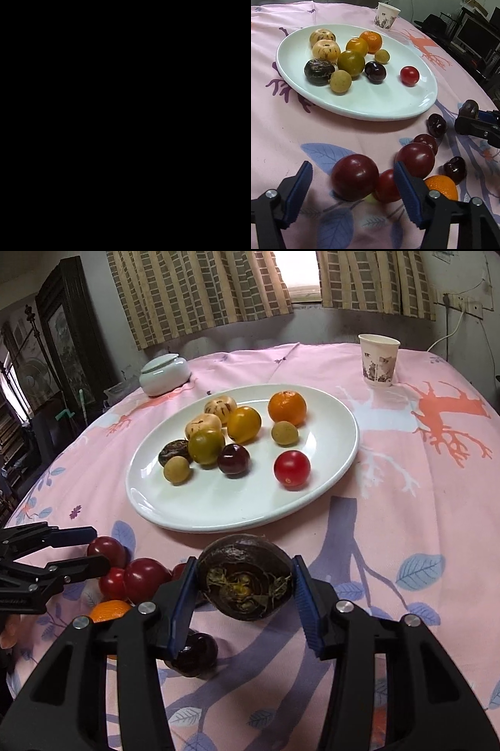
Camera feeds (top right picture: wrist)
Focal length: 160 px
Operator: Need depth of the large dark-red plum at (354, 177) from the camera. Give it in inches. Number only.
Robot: 4.3
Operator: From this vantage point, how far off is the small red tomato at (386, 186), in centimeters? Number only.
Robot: 11.9
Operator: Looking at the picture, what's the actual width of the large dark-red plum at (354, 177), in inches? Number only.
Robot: 1.5
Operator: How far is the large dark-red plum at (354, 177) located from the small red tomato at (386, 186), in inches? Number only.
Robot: 1.2
